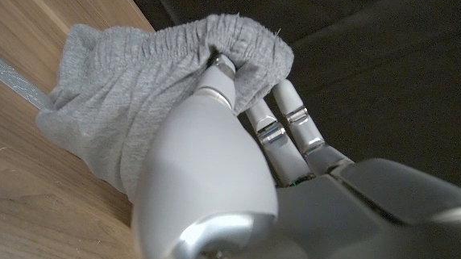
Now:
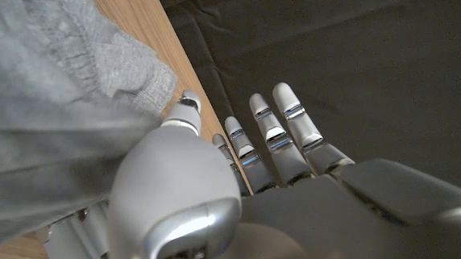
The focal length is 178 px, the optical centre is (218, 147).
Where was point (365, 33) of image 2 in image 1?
[344, 128]
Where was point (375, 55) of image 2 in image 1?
[356, 138]
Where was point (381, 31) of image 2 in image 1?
[354, 127]
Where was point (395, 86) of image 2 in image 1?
[379, 152]
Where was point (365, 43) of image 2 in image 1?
[346, 133]
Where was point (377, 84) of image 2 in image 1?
[366, 152]
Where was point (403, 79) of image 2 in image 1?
[383, 148]
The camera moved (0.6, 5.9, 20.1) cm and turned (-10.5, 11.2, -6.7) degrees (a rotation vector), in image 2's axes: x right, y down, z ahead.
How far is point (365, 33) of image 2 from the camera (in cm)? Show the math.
Match in image 1: (344, 128)
Lens distortion: small, but non-square pixels can throw off triangulation
Depth by eye ≈ 25.6 cm
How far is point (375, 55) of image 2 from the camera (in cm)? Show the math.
Match in image 1: (356, 138)
Lens distortion: small, but non-square pixels can throw off triangulation
Depth by eye ≈ 27.3 cm
